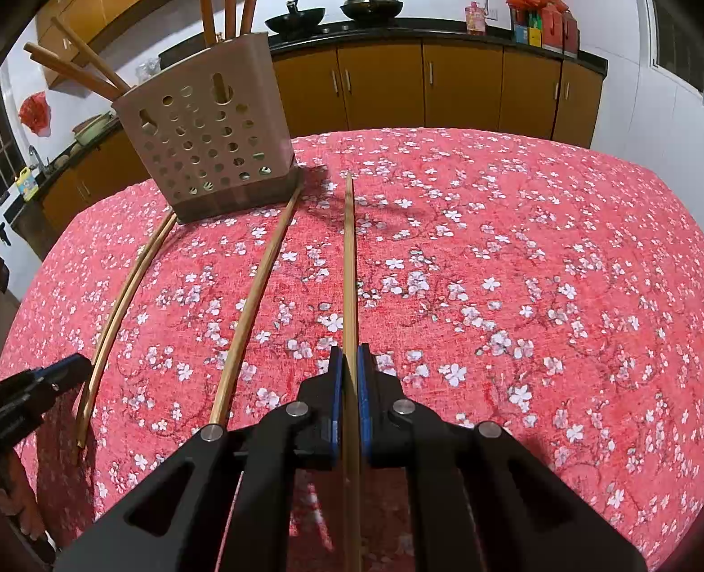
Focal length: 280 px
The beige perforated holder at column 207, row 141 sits 17cm from the camera.
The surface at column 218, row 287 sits 17cm from the camera.
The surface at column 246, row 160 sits 19cm from the camera.
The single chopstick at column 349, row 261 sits 17cm from the camera.
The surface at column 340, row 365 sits 10cm from the camera.
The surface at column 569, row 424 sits 9cm from the camera.
